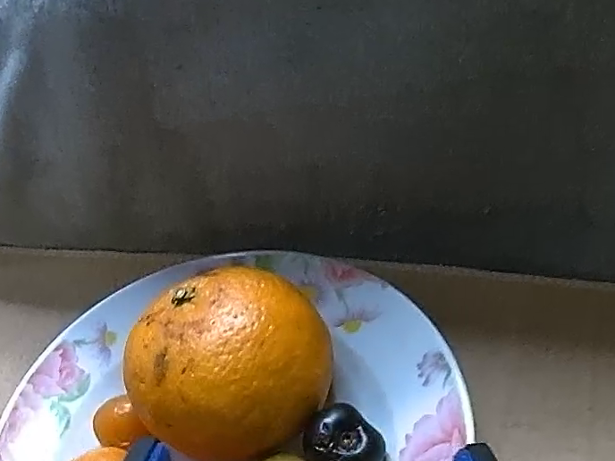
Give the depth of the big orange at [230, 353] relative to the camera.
163 mm
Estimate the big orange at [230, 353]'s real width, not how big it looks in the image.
68 mm
